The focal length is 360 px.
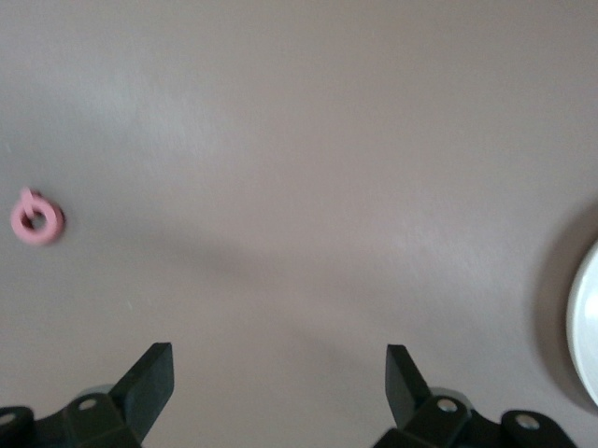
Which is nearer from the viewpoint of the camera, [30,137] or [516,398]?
[30,137]

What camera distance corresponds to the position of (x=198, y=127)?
268mm

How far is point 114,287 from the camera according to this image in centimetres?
27.3

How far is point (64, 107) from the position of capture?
0.867ft

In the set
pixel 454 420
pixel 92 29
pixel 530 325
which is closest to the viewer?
pixel 454 420

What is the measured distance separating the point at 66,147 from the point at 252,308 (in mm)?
183

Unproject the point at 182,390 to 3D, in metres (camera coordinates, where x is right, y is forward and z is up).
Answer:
(-0.093, 0.280, -0.127)

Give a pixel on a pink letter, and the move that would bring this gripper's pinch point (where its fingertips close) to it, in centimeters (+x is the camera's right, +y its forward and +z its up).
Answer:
(37, 219), offset (-18.7, 10.4, 6.8)

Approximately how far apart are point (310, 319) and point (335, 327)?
2.1 centimetres

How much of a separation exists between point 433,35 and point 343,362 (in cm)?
25.9

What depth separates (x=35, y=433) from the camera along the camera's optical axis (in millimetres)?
99

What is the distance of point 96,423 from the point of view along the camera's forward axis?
95 millimetres

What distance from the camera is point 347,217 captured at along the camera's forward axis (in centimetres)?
27.7

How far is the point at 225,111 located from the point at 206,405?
227 mm

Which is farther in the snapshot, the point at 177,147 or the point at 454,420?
the point at 177,147

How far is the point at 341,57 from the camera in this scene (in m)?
0.269

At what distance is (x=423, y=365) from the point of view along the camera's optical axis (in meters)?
0.286

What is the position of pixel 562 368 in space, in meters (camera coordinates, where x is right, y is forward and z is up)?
(0.211, 0.290, -0.114)
